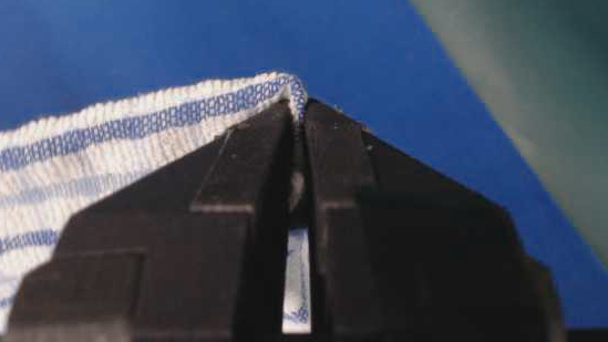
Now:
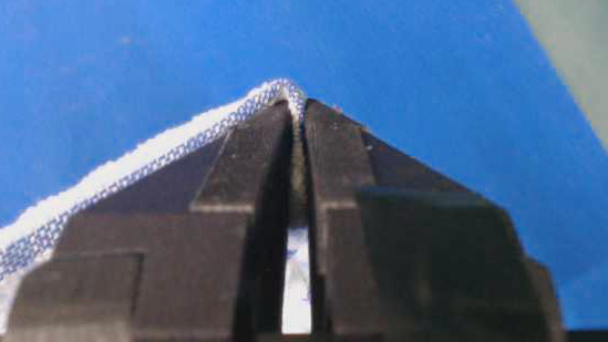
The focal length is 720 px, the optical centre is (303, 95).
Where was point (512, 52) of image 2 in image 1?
[428, 66]
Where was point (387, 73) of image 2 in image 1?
[325, 87]
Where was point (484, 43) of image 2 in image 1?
[405, 60]
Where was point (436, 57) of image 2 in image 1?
[366, 72]
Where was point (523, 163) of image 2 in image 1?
[441, 153]
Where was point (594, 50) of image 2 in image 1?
[493, 58]
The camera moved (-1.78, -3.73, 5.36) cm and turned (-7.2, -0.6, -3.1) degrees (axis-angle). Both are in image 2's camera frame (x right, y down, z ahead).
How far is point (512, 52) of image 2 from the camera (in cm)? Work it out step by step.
Same point in image 1: (428, 66)
Lens distortion: small
Without the rotation = (428, 66) rotated by (7.2, 0.6, 3.1) degrees = (441, -19)
Disparity in x = 441 - 512 = -71 px
Pixels from centre = 441 - 303 = 138 px
Depth = (focal length × move right - pixels from centre × move ahead) / disparity = (720 × (-1.78) - 138 × 5.36) / (-71) = (-1281.6 - 739.68) / (-71) = -2021.28 / (-71) = 28.5 cm
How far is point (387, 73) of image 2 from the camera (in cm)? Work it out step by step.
Same point in image 1: (325, 87)
Lens distortion: small
Without the rotation = (325, 87) rotated by (7.2, 0.6, 3.1) degrees = (336, -3)
Disparity in y = -3 - 73 = -76 px
Pixels from centre = -3 - 95 = -98 px
Depth = (focal length × move down - pixels from centre × move ahead) / disparity = (720 × (-3.73) - (-98) × 5.36) / (-76) = (-2685.6 - (-525.28)) / (-76) = -2160.32 / (-76) = 28.4 cm
